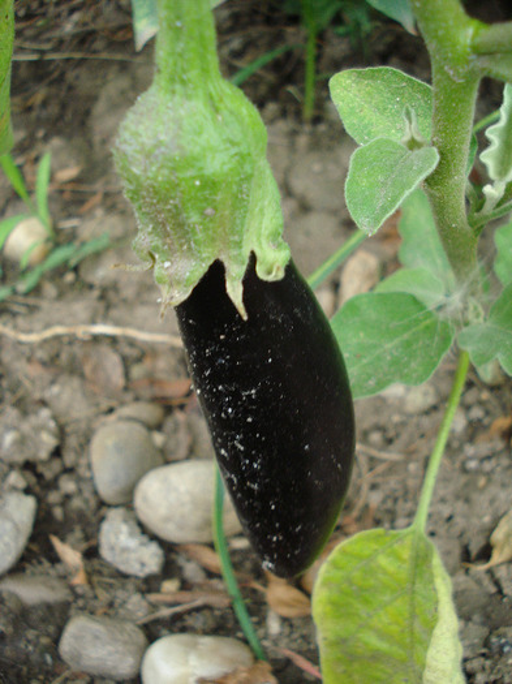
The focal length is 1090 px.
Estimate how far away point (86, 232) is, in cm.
63.5
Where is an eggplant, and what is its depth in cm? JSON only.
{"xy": [272, 409], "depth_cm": 39.9}
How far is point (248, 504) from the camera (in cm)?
43.4
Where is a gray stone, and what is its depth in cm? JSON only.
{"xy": [181, 502], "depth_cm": 52.0}
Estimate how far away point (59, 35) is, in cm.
66.5
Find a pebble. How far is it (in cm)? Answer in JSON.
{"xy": [193, 658], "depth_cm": 47.4}
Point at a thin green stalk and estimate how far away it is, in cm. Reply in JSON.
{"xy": [231, 573], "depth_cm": 49.4}
